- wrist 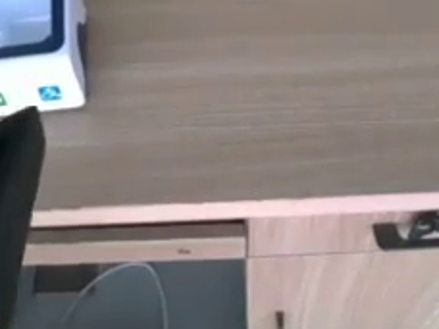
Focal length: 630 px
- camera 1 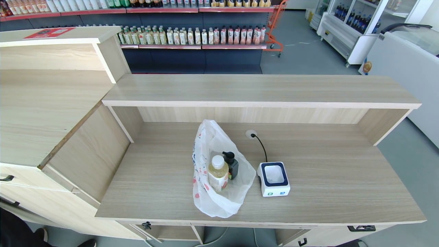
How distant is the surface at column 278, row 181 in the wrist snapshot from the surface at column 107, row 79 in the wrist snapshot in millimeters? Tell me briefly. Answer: roughly 151 mm
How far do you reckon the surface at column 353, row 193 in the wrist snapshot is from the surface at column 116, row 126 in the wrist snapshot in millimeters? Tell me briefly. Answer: My estimate is 169 mm.
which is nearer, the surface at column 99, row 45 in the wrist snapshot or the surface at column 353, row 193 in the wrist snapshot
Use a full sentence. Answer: The surface at column 353, row 193 in the wrist snapshot is nearer the lens.
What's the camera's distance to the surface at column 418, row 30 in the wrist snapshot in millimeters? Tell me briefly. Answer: 486 mm or so.
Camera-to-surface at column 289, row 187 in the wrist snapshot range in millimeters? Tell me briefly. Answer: 414 mm or so.
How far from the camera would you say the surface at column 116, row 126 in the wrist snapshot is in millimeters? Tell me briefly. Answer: That's 442 mm.
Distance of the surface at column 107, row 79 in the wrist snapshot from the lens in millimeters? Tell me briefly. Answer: Looks like 465 mm.
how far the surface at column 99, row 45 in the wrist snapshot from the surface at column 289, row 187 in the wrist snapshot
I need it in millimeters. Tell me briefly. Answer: 189 mm or so.
